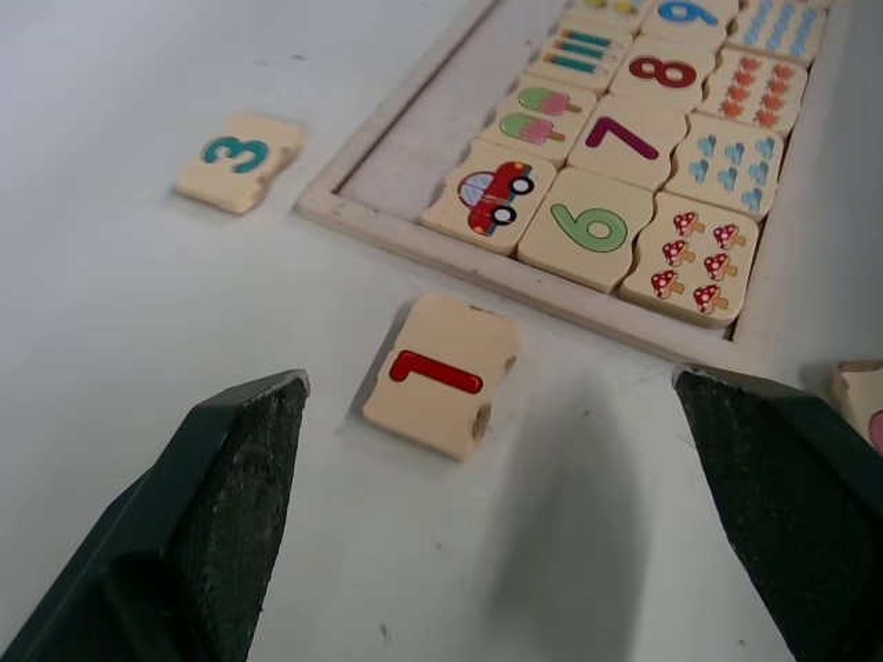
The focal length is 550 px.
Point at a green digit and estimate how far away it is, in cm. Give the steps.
Position in the image: (581, 226)
Endpoints: (560, 226), (627, 233)
Size in the image = sqrt((627 - 560)**2 + (233 - 226)**2) = 67 px
Actual size ~ 1.8 cm
Distance = focal length * actual size / size in the image = 550 * 1.8 / 67 = 14.8 cm
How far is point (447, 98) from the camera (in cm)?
17.7
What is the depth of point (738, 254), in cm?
13.7
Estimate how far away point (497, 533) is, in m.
0.11
